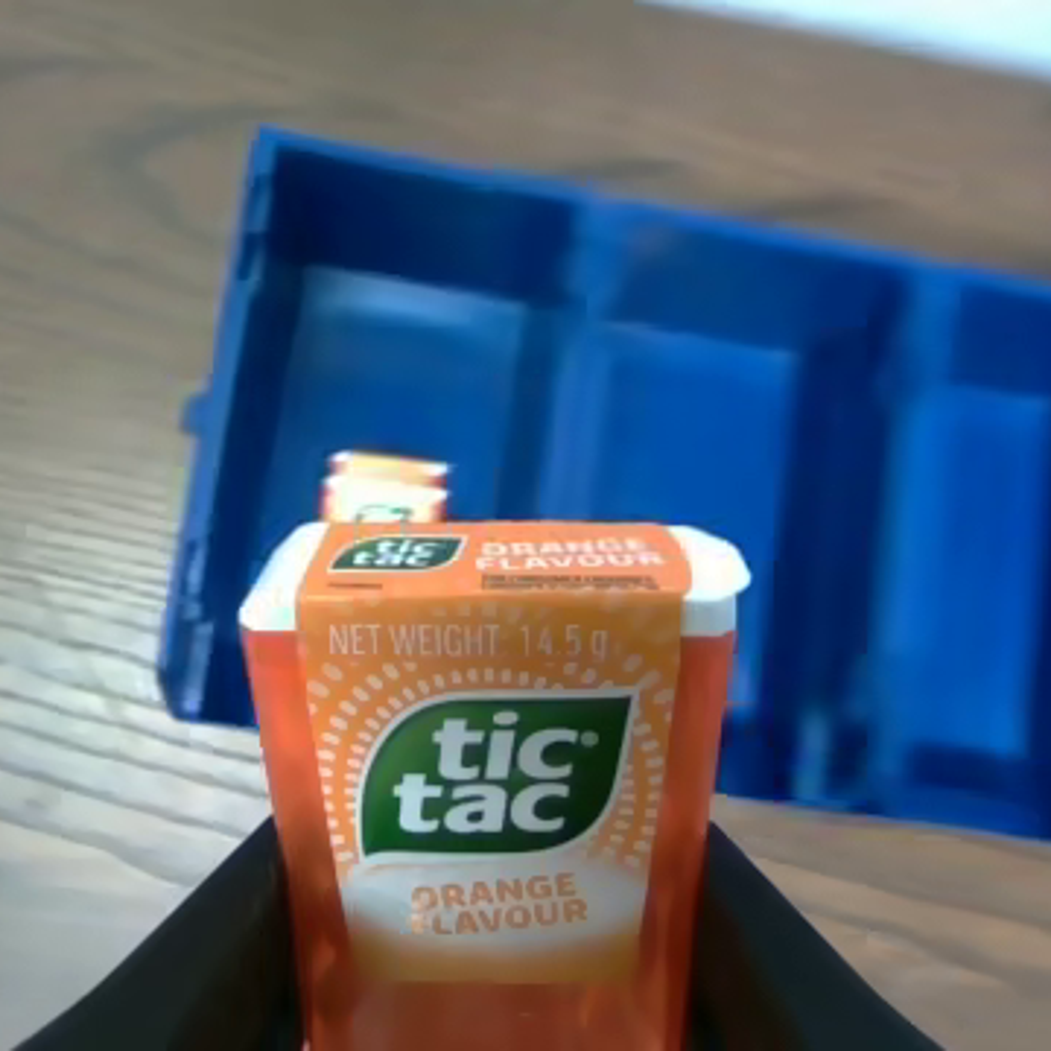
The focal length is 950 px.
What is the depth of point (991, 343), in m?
0.316
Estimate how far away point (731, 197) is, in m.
0.367
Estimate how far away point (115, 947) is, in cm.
31.3
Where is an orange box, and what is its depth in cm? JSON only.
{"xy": [489, 661], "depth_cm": 6.9}
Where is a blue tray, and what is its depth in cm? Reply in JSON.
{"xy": [874, 483], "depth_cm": 29.5}
